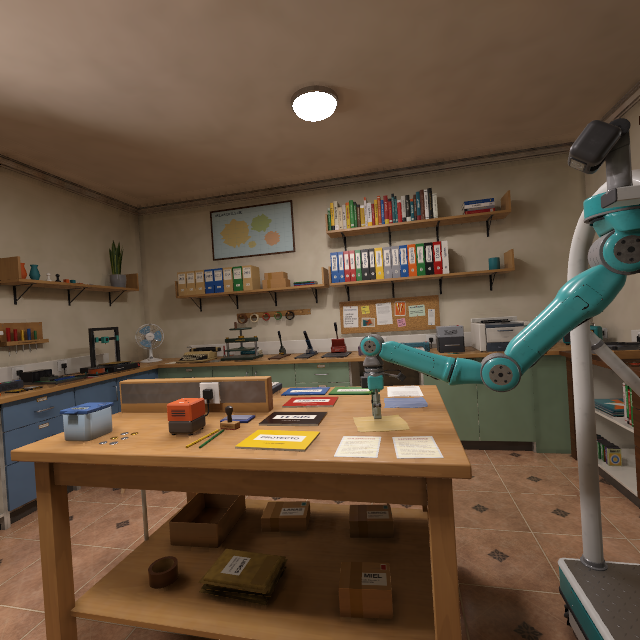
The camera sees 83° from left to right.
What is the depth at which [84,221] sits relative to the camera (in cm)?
343.2

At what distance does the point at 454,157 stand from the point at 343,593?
132.02 inches

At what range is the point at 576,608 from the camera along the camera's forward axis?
44.36 inches

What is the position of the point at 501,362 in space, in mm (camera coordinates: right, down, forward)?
(525, 123, 1040)

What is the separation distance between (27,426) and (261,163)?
2.574 meters

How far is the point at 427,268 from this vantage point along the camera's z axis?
3212mm

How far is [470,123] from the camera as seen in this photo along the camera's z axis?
2.668 metres

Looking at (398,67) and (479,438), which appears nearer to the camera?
(398,67)

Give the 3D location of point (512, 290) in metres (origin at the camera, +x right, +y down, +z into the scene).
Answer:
(1.746, -0.268, 3.263)

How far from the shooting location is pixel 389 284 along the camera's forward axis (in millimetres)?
3511

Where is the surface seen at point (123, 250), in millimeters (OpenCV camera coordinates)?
(-2126, -752, 3893)

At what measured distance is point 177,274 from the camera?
3789 mm

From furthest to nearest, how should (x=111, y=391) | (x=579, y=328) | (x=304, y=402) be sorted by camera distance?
1. (x=111, y=391)
2. (x=304, y=402)
3. (x=579, y=328)

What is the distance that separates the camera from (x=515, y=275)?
10.679ft

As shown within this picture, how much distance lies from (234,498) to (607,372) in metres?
2.576

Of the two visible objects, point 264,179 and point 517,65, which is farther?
point 264,179

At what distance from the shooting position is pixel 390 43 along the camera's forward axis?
1.825 meters

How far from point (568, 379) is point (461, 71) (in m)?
2.175

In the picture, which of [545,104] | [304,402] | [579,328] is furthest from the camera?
[545,104]

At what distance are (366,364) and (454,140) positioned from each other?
8.285 ft

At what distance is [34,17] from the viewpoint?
1.547m

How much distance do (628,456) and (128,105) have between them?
3.879 meters

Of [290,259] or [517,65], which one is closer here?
[517,65]
